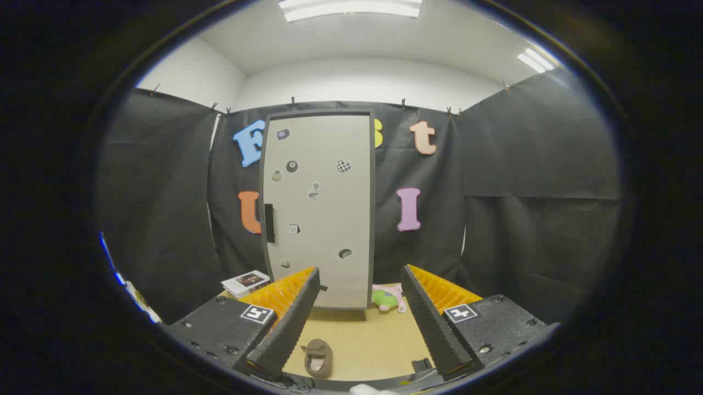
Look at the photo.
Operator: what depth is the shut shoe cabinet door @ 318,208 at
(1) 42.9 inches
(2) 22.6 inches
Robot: (2)
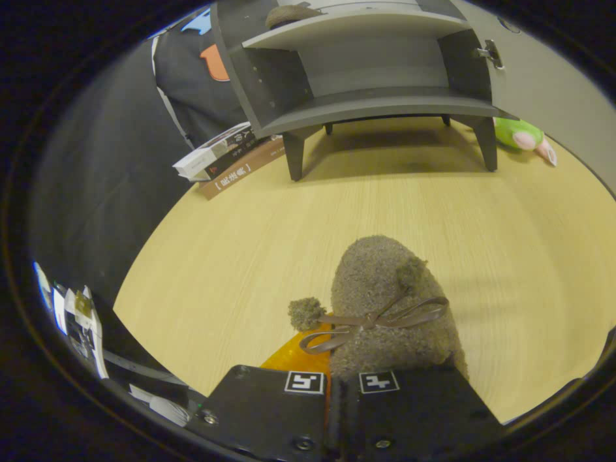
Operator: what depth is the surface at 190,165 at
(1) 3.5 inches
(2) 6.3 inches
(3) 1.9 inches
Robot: (2)
